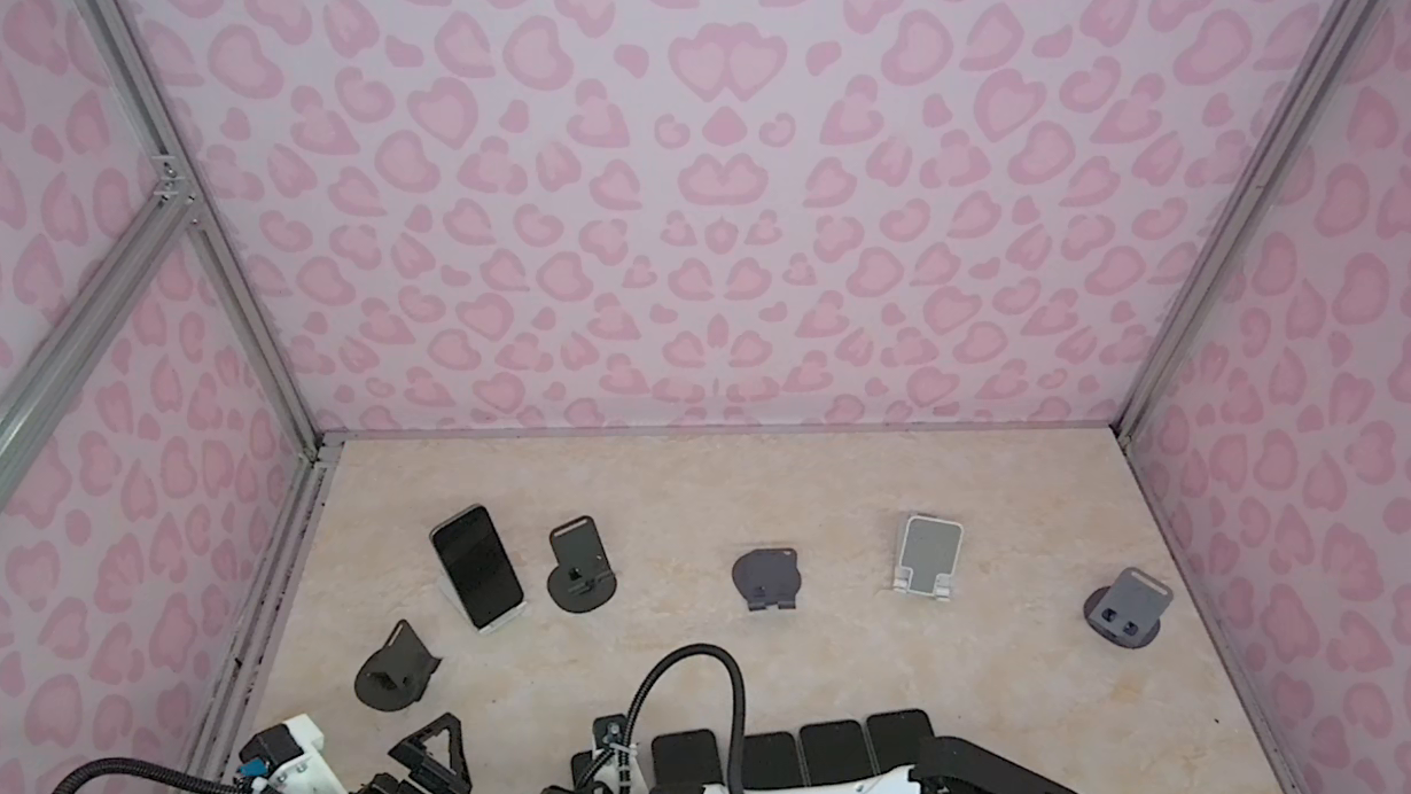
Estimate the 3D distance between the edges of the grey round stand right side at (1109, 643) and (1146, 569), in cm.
9.4
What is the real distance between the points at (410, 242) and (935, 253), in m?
0.638
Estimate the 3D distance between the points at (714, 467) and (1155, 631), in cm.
57.7
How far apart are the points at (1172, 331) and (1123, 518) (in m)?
0.252
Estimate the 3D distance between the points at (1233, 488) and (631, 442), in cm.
77.3
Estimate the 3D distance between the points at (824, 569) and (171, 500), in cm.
76.2
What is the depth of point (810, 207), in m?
1.007
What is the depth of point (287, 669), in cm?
99.9
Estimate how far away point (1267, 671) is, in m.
1.016
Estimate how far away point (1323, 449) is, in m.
0.923
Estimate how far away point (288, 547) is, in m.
1.136
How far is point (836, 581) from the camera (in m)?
1.070
